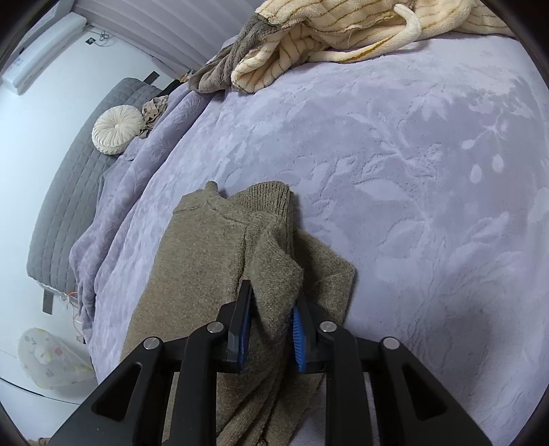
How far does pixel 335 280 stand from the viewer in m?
0.115

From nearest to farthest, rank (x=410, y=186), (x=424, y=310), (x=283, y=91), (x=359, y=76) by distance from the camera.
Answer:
(x=424, y=310)
(x=410, y=186)
(x=359, y=76)
(x=283, y=91)

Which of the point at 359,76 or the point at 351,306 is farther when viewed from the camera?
the point at 359,76

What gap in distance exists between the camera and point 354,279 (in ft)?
0.364

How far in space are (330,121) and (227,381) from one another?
0.189m

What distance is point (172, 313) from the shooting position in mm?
158

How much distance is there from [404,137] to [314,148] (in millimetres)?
69

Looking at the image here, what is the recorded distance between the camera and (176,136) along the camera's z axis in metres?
0.476

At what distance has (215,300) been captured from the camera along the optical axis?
13.9 cm

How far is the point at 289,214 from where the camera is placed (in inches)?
5.48

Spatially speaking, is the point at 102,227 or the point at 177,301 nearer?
the point at 177,301

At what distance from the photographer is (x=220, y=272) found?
5.80 inches

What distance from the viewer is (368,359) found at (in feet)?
0.203

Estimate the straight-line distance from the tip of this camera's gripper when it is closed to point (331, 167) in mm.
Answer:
95

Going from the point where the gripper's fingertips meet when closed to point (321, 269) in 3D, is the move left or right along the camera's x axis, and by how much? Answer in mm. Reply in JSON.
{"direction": "right", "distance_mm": 30}

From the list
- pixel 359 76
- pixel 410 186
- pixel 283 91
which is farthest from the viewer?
pixel 283 91

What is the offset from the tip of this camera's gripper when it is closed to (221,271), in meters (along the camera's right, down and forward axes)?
(-0.035, -0.010, 0.018)

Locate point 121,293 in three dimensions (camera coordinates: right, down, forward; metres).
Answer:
(-0.329, 0.130, 0.376)

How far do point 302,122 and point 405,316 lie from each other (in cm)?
16.3

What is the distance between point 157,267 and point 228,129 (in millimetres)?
212

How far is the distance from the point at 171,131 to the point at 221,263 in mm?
482

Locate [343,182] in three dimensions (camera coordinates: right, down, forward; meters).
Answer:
(0.050, -0.034, 0.131)

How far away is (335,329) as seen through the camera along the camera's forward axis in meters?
0.074

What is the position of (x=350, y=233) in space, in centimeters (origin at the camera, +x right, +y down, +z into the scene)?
(4.9, -0.1, 12.1)

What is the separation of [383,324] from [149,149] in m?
0.604

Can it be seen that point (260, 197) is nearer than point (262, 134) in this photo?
Yes

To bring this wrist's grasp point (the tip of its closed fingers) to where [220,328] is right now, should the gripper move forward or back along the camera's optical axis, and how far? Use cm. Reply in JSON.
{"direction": "back", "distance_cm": 5.5}
